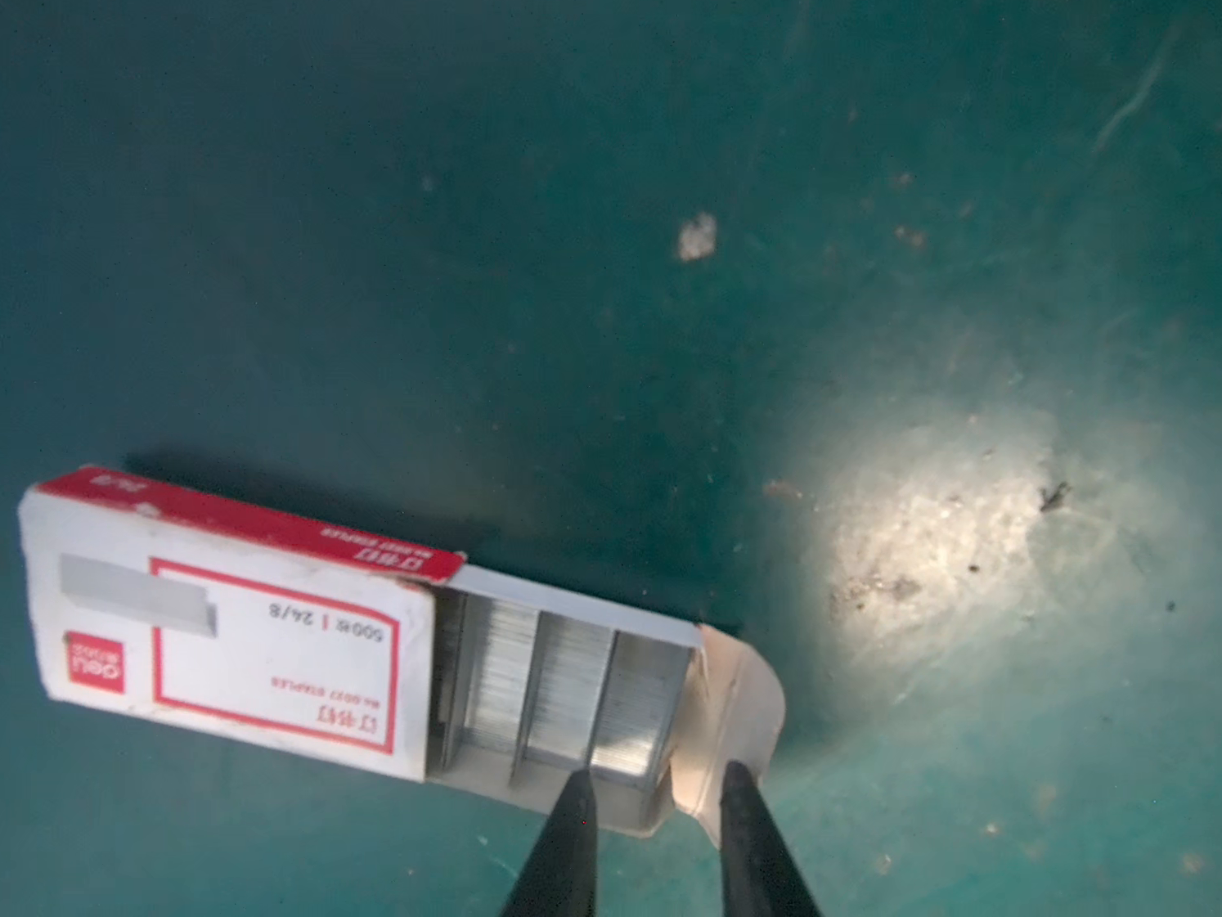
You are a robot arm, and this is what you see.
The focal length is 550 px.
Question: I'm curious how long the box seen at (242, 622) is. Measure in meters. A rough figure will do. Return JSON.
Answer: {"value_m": 0.13}

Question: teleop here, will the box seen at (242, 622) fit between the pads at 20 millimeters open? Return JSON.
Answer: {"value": false}

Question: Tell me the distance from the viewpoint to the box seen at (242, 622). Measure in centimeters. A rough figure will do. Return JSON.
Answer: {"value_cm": 9}

